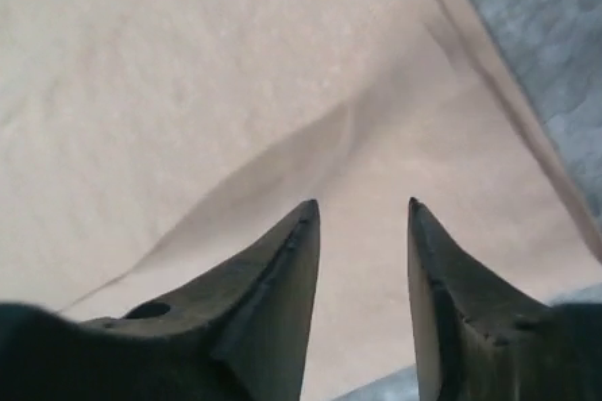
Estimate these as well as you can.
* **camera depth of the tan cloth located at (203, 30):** 21.4 cm
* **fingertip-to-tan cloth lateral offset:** left 6.7 cm
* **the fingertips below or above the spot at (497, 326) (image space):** above
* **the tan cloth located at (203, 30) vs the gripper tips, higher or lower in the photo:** higher
